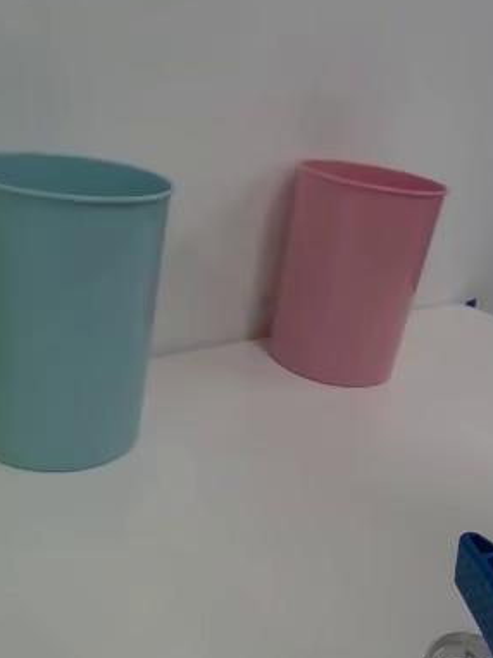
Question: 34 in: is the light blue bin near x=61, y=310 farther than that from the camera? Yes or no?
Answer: no

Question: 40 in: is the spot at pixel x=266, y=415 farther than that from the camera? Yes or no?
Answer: no

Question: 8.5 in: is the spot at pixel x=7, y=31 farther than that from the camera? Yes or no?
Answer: yes

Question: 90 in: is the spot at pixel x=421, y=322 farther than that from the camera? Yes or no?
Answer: no

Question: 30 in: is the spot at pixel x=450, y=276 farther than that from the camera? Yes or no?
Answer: yes

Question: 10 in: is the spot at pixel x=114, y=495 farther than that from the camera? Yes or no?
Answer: yes

